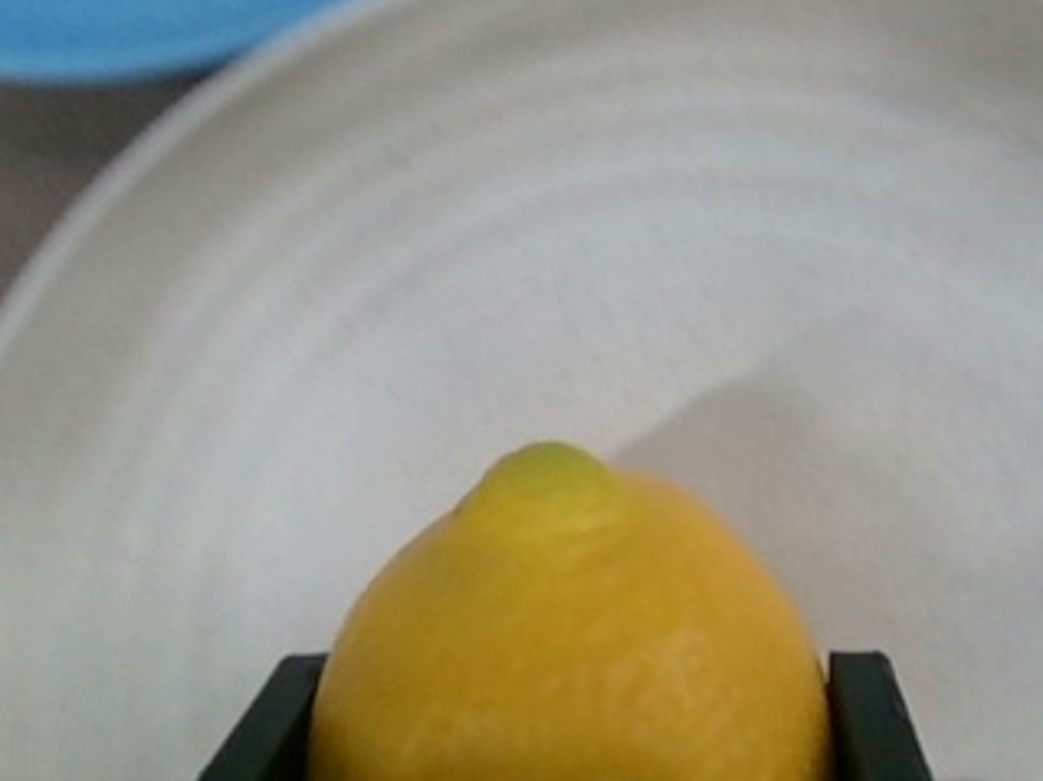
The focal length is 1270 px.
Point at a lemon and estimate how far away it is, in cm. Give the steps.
Position in the image: (575, 756)
Opposite edges: (313, 735), (828, 735)
Span in the image = 828 - 313 = 515 px
Physical span ≈ 5.4 cm
Depth = focal length * physical span / span in the image = 1270 * 5.4 / 515 = 13.3 cm
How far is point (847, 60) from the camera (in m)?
0.17
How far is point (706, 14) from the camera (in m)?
0.17
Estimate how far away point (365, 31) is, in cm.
16.1
